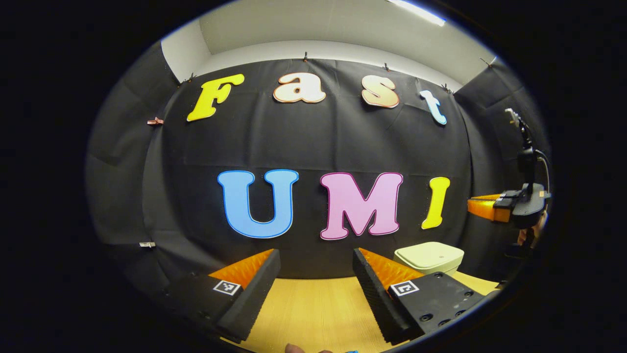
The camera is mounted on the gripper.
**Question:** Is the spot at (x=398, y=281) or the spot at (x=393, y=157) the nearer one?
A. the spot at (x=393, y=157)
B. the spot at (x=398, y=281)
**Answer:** B

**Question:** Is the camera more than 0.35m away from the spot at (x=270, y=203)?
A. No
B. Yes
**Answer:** B

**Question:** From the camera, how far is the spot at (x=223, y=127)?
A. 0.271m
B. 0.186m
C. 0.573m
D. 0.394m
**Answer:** C

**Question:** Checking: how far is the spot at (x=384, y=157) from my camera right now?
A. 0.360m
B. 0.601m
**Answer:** B

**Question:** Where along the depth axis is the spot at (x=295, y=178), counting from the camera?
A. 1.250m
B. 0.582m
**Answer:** B

